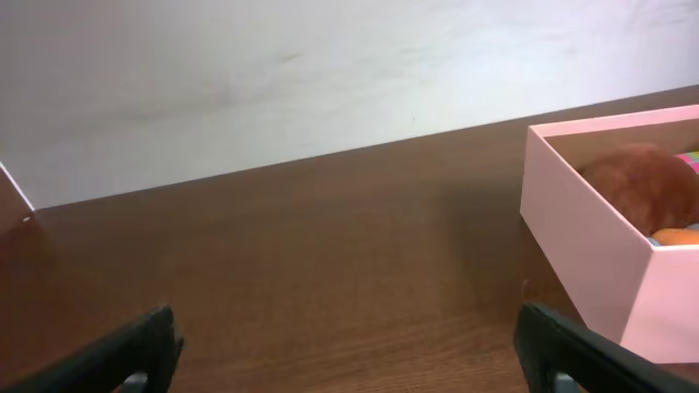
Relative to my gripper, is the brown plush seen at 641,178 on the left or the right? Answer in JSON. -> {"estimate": "right"}
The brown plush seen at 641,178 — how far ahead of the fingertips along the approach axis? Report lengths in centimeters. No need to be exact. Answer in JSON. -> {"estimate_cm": 20}
